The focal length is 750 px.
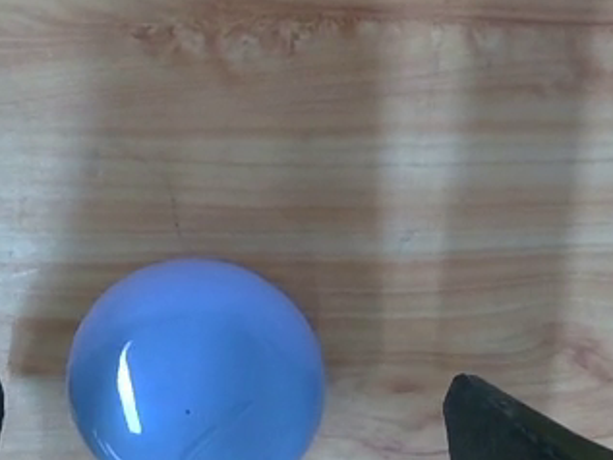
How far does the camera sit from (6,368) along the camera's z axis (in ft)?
0.500

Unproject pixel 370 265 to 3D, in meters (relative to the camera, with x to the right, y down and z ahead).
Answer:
(0.012, 0.007, 0.149)

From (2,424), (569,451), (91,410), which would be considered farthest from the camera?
(2,424)

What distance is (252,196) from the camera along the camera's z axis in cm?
14.5

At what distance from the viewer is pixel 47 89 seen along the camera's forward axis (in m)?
0.139

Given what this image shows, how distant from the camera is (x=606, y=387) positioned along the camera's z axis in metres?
0.157

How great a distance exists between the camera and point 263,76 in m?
0.139

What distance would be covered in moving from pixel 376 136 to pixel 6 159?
0.230 feet

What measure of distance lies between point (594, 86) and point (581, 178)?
1.7cm

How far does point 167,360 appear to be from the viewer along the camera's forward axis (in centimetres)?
13.2

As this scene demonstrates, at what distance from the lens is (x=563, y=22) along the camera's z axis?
13.9cm

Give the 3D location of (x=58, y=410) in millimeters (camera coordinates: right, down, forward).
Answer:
(-53, 39, 155)

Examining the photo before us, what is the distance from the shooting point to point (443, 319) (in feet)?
0.500

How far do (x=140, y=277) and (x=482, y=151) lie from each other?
0.068 meters

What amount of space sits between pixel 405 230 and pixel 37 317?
0.076 m

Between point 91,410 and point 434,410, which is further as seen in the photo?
point 434,410

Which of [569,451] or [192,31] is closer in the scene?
[569,451]

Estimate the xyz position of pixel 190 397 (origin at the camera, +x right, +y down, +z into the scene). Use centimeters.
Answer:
(-2.1, 3.0, 13.3)

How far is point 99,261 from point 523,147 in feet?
0.275

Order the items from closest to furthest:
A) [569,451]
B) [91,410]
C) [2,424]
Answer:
[569,451], [91,410], [2,424]

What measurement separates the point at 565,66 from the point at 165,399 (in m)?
0.093

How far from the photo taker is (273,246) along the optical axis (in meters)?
0.147
